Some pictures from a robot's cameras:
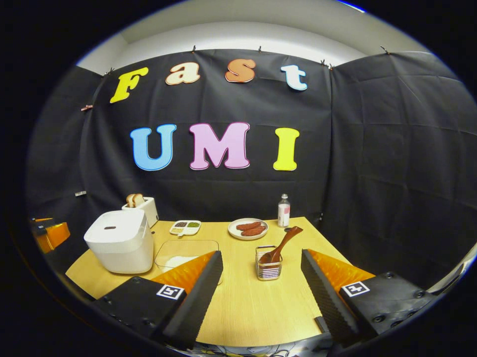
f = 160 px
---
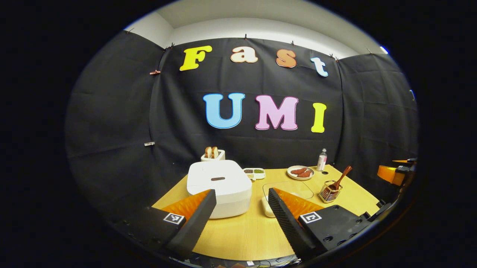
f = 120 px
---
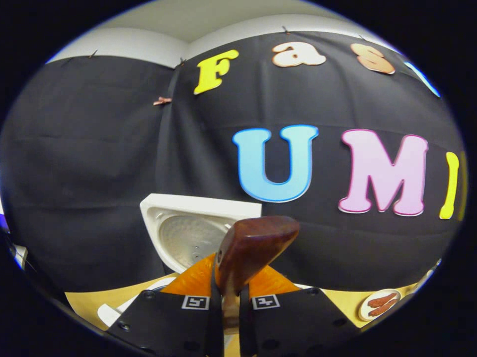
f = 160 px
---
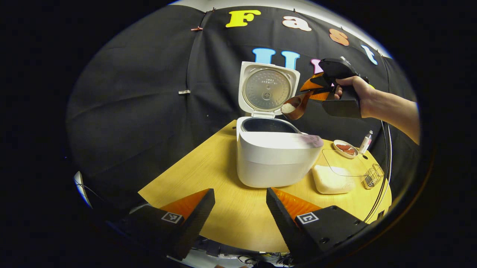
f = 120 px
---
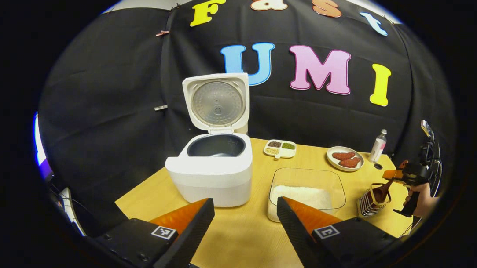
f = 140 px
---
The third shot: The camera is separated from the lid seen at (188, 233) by 11 inches.
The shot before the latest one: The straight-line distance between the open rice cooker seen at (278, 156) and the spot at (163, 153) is 33 inches.
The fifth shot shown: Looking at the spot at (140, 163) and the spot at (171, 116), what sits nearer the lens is the spot at (140, 163).
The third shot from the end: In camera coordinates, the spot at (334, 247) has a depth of 18 inches.
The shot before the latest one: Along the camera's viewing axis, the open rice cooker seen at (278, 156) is 10 inches out.
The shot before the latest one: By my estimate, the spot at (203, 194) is 5 inches from the camera.
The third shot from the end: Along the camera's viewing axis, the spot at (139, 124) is 33 inches out.
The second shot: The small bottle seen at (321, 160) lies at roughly 29 inches from the camera.
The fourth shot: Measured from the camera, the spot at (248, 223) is 8 inches away.
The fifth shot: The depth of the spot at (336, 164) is 19 inches.
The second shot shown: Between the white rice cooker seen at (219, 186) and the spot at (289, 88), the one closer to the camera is the white rice cooker seen at (219, 186).
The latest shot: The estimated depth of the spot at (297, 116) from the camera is 29 inches.
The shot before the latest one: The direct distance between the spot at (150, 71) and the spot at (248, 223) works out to 37 inches.
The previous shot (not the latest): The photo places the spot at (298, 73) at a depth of 14 inches.
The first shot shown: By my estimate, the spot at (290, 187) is 40 inches from the camera.
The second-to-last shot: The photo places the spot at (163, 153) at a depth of 30 inches.
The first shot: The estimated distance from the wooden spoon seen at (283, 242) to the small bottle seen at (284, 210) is 14 inches.
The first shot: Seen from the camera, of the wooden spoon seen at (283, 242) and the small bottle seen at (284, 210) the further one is the small bottle.
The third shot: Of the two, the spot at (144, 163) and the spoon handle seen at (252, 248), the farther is the spot at (144, 163).
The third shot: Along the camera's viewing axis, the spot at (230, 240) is 3 inches out.
